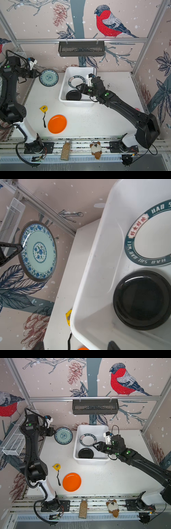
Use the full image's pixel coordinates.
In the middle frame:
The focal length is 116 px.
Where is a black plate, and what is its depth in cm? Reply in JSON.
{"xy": [143, 300], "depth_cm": 31.2}
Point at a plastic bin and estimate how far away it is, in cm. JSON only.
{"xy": [89, 282], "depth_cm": 31.8}
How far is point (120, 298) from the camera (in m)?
0.35
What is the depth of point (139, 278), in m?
0.33
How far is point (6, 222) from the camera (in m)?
0.53
